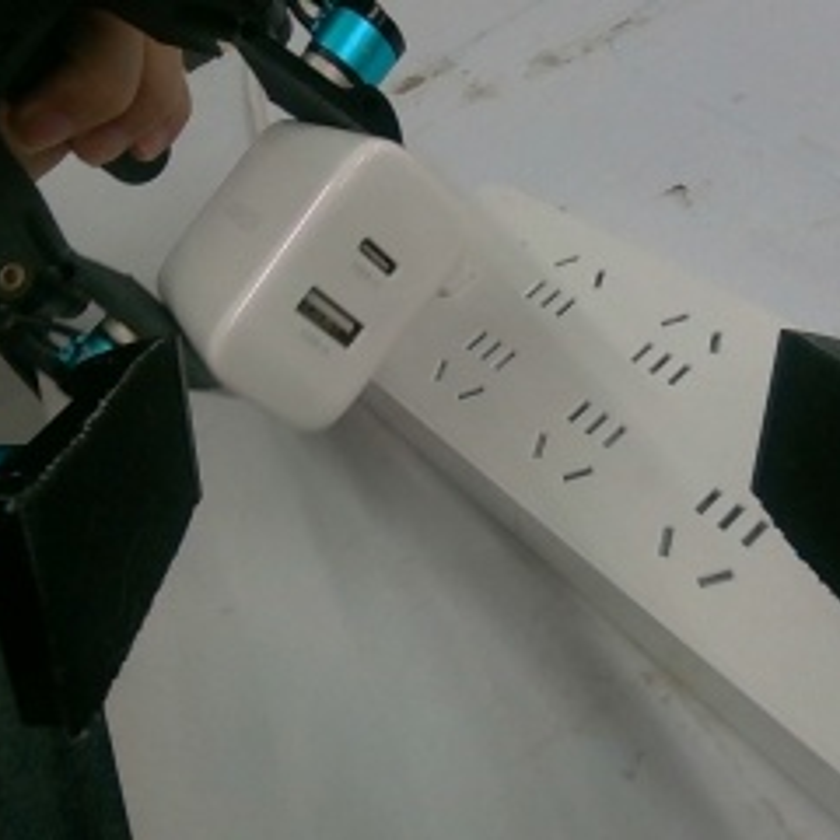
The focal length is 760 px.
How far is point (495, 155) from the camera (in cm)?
33.1
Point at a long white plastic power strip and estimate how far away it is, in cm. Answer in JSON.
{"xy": [572, 376], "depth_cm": 21.3}
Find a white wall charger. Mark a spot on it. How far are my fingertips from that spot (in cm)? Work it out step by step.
Where the fingertips would meet: pixel (475, 463), depth ≈ 11.2 cm
White wall charger: pixel (330, 236), depth ≈ 12.2 cm
Forward = object depth − fingertip depth = 12.2 − 11.2 = 1.0 cm
Right of the fingertips ≈ -2.2 cm
Down from the fingertips ≈ -3.6 cm
Total distance = √(forward² + right² + down²) = √(1.0² + (-2.2)² + (-3.6)²) = 4.3 cm
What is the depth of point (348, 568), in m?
0.232
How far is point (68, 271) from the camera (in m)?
0.140
